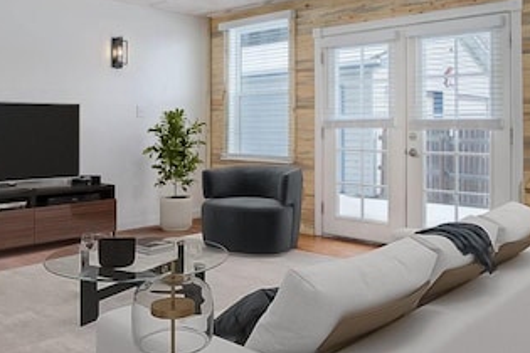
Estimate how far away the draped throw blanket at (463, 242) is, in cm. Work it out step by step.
Opposite edges: (417, 231), (492, 271)
Real size ~ 33.2 cm
Apparent size = sqrt((492 - 417)**2 + (271 - 231)**2) = 85 px
Focal length ~ 560 px
Depth = focal length * real size / apparent size = 560 * 33.2 / 85 = 218.7 cm
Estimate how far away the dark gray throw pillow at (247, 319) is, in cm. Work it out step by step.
Opposite edges: (273, 287), (236, 344)
Real size ~ 23.7 cm
Apparent size = sqrt((273 - 236)**2 + (344 - 287)**2) = 68 px
Depth = focal length * real size / apparent size = 560 * 23.7 / 68 = 195.2 cm
